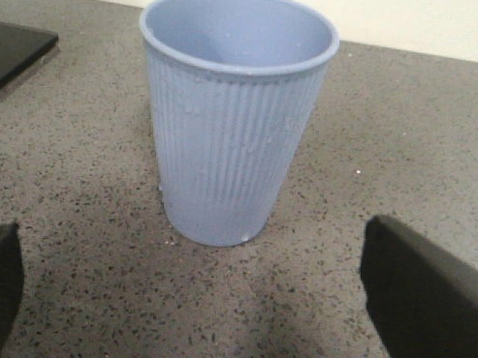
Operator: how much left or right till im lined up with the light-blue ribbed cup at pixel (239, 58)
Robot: 22 millimeters to the right, approximately.
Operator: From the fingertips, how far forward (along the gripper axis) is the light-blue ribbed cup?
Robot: That'd be 132 millimeters.
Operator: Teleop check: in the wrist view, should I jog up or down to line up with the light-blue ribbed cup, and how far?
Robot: Roughly 20 millimeters up.
